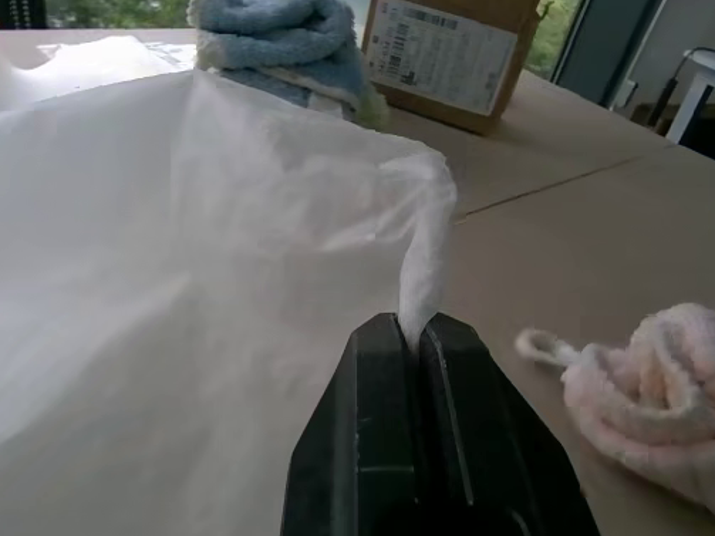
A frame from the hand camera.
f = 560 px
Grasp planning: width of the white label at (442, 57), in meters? About 0.067 meters
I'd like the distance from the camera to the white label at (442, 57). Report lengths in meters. About 0.456 meters
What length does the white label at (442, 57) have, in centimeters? About 11.3 centimeters
